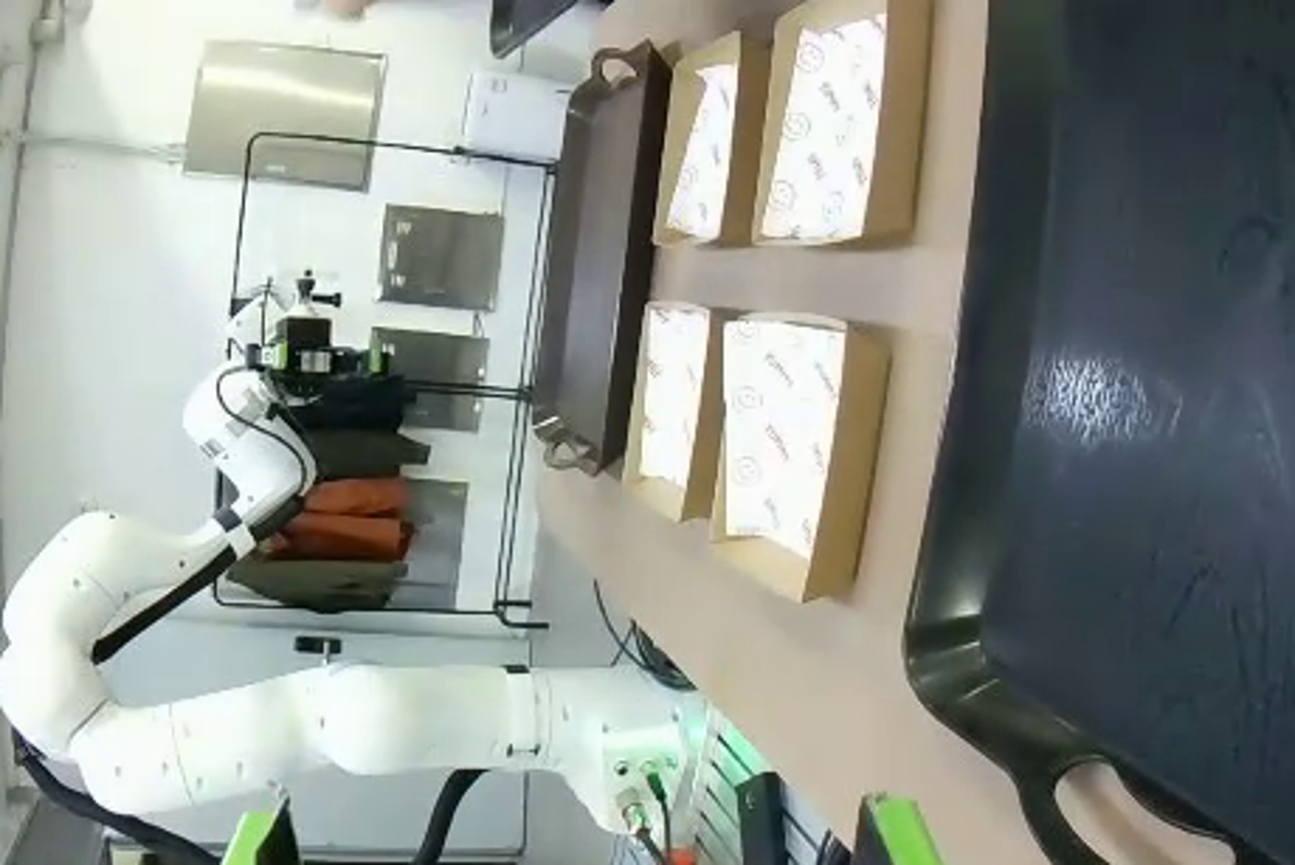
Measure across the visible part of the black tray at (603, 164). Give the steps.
Real span ≈ 41.2 cm
Opposite edges: (579, 465), (619, 53)
Span in pixels = √((619 − 579)² + (465 − 53)²) = 414 px
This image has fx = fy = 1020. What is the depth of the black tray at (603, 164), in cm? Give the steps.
Distance from the camera = focal length × real span / span in pixels = 1020 × 41.2 / 414 = 101.5 cm
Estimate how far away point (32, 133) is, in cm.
378.5
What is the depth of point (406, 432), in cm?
435.1
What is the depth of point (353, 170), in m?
4.15
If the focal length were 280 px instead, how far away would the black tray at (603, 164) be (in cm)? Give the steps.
Distance from the camera = focal length × real span / span in pixels = 280 × 41.2 / 414 = 27.9 cm
